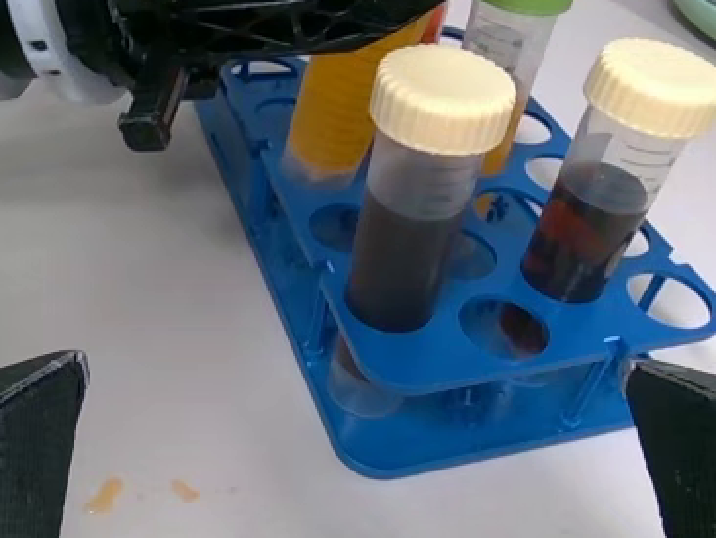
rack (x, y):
(450, 423)
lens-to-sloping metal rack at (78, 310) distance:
not in frame
